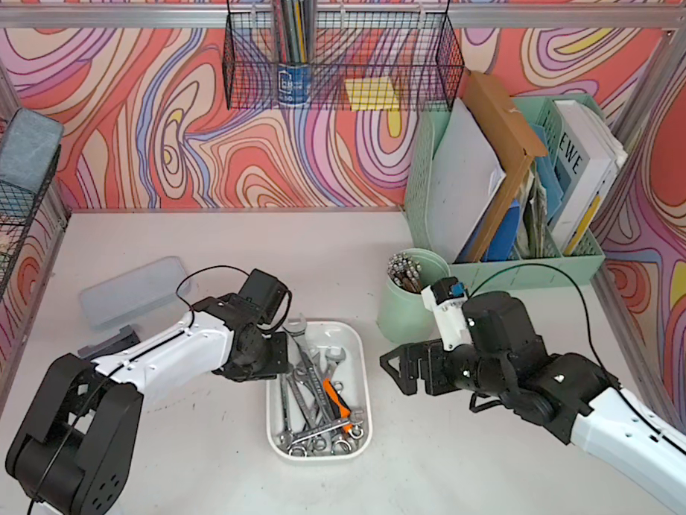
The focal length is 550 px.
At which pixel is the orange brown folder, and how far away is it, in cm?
(516, 143), 85.5 cm
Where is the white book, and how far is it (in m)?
(596, 153), 0.954 m
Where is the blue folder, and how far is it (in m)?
(502, 242), 1.020 m
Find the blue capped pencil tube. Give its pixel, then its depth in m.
(293, 12), 0.755 m
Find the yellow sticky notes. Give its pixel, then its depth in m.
(375, 94), 0.933 m
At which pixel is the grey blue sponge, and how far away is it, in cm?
(26, 160), 82.7 cm
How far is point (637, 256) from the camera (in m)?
1.08
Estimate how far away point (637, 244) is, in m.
1.08
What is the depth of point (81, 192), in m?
1.22
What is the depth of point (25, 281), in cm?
111.8
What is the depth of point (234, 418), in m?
0.92
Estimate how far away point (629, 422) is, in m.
0.51
